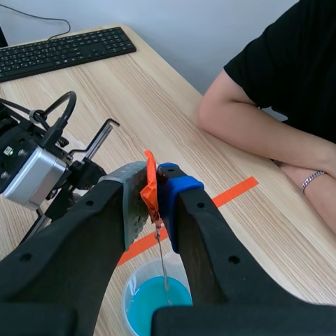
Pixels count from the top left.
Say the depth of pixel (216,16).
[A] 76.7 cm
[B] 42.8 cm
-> A
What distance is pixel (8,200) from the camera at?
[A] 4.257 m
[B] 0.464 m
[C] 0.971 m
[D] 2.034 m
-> B
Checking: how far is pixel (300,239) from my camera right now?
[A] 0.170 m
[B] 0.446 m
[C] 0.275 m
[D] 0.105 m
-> B
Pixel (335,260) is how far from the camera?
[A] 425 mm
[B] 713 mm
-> A
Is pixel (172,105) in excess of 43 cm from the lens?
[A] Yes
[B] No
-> A
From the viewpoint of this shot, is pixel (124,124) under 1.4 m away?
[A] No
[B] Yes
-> B
